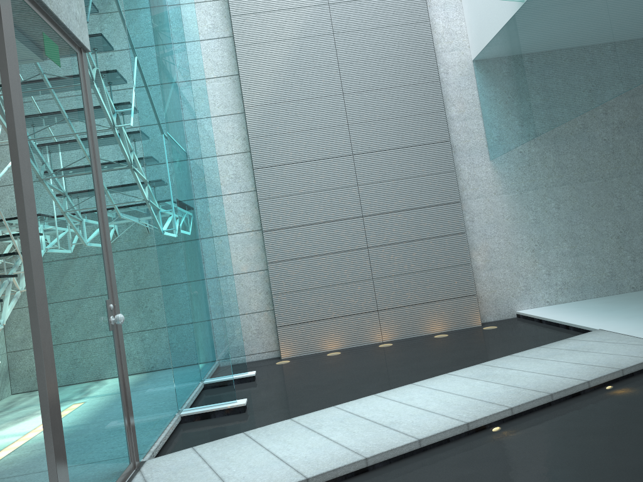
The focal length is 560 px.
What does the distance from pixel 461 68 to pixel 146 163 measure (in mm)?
3611

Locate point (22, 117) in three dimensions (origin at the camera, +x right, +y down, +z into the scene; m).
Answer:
(-1.06, -0.37, 1.97)

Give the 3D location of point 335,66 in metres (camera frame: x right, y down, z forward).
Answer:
(0.14, -1.56, 5.58)

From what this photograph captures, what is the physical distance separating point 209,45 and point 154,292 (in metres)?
3.18

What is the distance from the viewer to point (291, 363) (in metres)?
5.07

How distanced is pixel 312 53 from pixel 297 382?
10.5ft

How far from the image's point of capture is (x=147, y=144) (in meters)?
3.71

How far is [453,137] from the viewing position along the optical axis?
578cm

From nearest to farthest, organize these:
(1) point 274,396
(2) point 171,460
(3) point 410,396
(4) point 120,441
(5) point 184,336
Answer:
(4) point 120,441 → (2) point 171,460 → (3) point 410,396 → (5) point 184,336 → (1) point 274,396

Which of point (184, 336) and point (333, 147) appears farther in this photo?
point (333, 147)

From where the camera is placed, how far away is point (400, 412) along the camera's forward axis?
2861mm

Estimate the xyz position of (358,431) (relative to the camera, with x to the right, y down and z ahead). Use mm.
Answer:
(175, 1002, 2656)

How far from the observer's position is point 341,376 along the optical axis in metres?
4.17

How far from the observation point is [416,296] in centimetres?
546

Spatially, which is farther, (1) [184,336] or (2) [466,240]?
(2) [466,240]

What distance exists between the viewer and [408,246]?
18.0ft

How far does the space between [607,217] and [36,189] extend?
5535 mm

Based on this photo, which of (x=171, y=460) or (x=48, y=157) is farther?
(x=171, y=460)

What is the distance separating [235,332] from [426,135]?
270 cm

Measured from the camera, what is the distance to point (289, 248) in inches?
213

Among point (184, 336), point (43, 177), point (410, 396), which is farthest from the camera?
point (184, 336)

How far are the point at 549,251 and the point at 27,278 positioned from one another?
5.14 metres

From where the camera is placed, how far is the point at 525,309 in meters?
5.69
